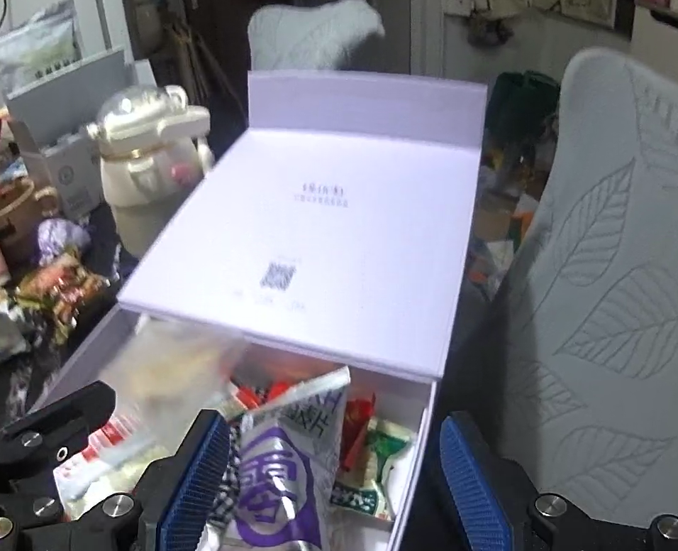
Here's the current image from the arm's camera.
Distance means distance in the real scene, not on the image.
The distance from the point at (108, 444) to the point at (165, 483) is 13.6cm.
The photo places the point at (652, 468) at a depth of 27.8cm.
The distance separating the point at (430, 226) and the point at (364, 328) is roughly 9.4cm.
